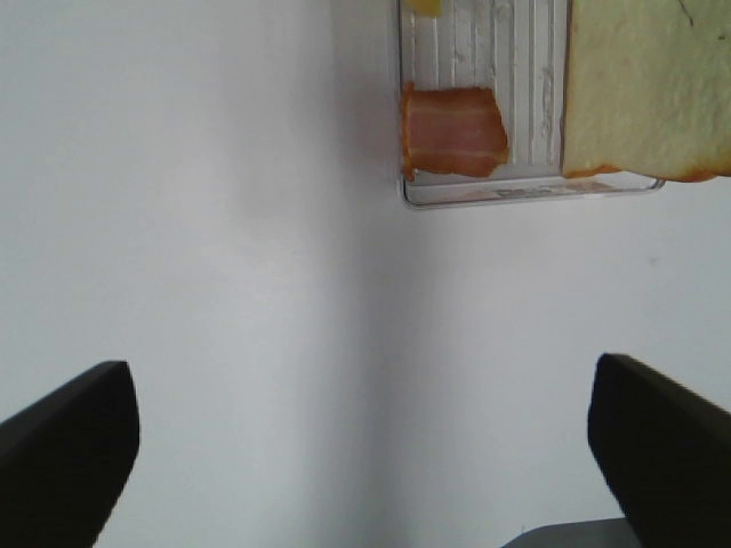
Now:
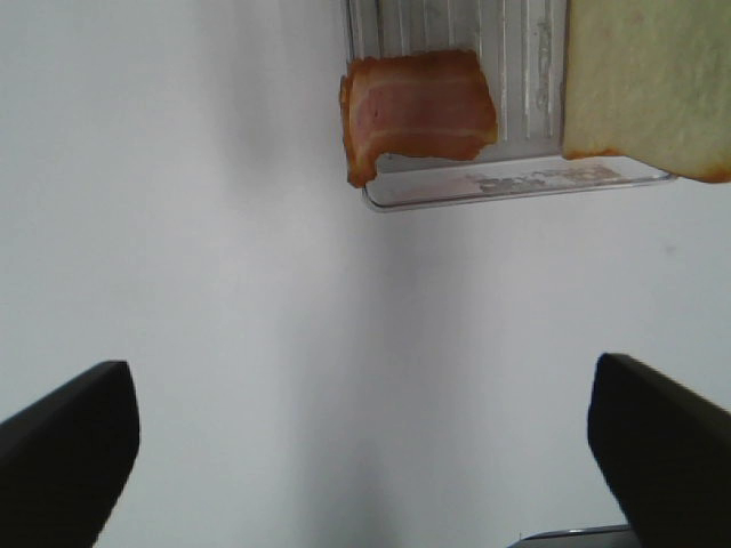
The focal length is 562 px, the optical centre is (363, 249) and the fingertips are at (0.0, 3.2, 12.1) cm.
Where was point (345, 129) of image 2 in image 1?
[403, 130]
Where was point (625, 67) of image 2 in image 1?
[616, 100]
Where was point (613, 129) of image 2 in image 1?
[607, 149]
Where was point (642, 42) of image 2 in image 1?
[630, 79]
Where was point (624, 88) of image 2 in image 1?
[615, 116]
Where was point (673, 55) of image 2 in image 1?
[655, 87]
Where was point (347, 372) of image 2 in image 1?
[369, 368]
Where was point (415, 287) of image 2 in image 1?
[436, 284]
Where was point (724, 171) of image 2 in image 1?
[700, 171]
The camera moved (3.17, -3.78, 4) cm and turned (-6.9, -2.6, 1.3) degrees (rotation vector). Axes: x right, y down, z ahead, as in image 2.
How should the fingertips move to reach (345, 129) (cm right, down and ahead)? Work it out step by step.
Same point in image 1: (403, 130)
Lens distortion: small
Corrected for the turn = (403, 130) rotated by (6.9, 2.6, -1.3) degrees = (427, 55)
Disparity in x = 427 - 345 = 82 px
Pixels from centre = 427 - 363 = 64 px
Depth = (focal length * move right - pixels from centre * move ahead) / disparity = (562 * 3.17 - 64 * 4) / 82 = (1781.54 - 256) / 82 = 1525.54 / 82 = 18.6 cm
Right of the camera = (x - centre x) * depth / focal length = (345 - 363) * 18.6 / 562 = -0.6 cm
Down from the camera = (y - centre y) * depth / focal length = (129 - 249) * 18.6 / 562 = -4.0 cm
Offset = (right, down, depth) - fingertips = (-0.6, -4.0, 18.6) - (0.0, 3.2, 12.1) = (-0.6, -7.2, 6.5) cm
Between the fingers? no
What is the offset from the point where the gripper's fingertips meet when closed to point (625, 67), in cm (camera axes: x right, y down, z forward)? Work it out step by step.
Same point in image 1: (616, 100)
Lens distortion: small
Corrected for the turn = (616, 100) rotated by (6.9, 2.6, -1.3) degrees = (654, 14)
Disparity in y = 14 - 67 = -53 px
Pixels from centre = 14 - 249 = -235 px
Depth = (focal length * move down - pixels from centre * move ahead) / disparity = (562 * (-3.78) - (-235) * 4) / (-53) = (-2124.36 - (-940)) / (-53) = -1184.36 / (-53) = 22.3 cm
Right of the camera: about 10.3 cm
Down from the camera: about -7.1 cm
Offset = (right, down, depth) - fingertips = (10.3, -7.1, 22.3) - (0.0, 3.2, 12.1) = (10.3, -10.3, 10.2) cm
Between the fingers? no
